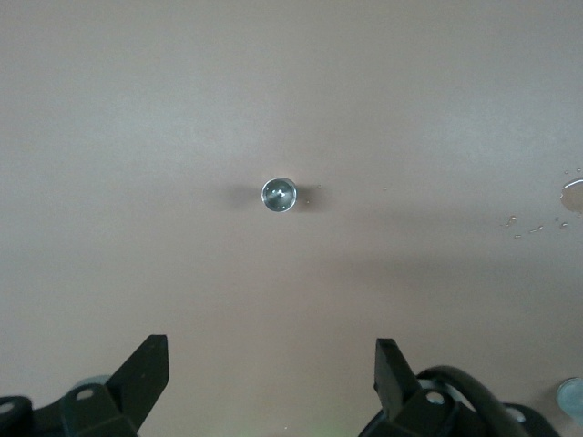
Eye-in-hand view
<question>How much distance separates the camera from the metal jigger (mm)?</question>
<answer>Somewhere near 512 millimeters.</answer>
<question>Width across the metal jigger, please. Use mm.</question>
<answer>About 52 millimeters across.</answer>
